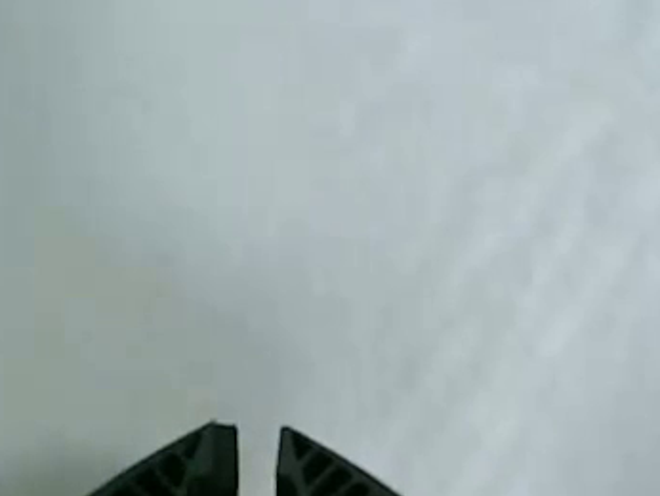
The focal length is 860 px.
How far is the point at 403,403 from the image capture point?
156 millimetres

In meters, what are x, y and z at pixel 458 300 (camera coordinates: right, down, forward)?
(0.024, 0.010, 0.161)

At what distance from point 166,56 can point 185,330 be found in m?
0.057

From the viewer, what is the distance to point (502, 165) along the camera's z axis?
169 mm

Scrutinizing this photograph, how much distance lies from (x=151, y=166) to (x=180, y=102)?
15 mm

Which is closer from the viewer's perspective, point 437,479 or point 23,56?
point 437,479

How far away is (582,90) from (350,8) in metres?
0.048

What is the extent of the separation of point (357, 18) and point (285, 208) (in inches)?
1.66

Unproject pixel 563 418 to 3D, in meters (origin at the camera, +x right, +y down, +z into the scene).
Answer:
(0.042, 0.031, 0.154)

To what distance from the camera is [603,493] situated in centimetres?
15.0

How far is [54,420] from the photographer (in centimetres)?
15.7

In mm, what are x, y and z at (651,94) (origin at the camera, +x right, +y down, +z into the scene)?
(61, -29, 172)

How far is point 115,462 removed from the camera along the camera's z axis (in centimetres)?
15.5

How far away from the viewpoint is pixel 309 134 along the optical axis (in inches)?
6.77

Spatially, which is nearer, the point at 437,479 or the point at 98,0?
the point at 437,479

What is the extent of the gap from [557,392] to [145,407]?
0.247 feet

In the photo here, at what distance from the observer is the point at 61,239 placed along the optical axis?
0.167 meters

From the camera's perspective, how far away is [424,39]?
177mm

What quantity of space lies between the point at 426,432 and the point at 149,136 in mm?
79

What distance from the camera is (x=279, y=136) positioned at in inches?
6.78
